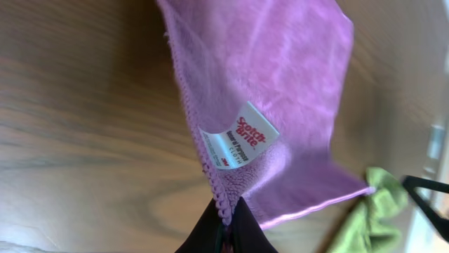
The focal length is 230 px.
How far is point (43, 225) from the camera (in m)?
0.148
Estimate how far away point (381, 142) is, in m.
0.483
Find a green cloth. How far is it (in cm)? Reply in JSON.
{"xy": [367, 235], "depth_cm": 42.4}
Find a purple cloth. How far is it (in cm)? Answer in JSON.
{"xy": [261, 51], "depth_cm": 23.7}
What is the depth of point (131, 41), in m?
0.164
